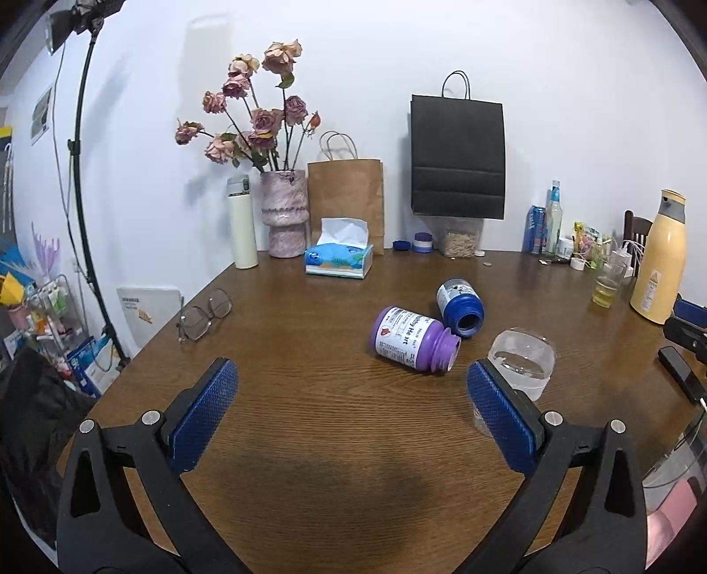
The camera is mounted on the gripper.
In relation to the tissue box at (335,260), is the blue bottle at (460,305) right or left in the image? Right
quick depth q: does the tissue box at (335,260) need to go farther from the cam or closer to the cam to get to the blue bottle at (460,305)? Closer
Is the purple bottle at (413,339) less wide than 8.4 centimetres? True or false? True
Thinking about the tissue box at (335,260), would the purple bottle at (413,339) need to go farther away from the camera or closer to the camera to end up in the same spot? Farther
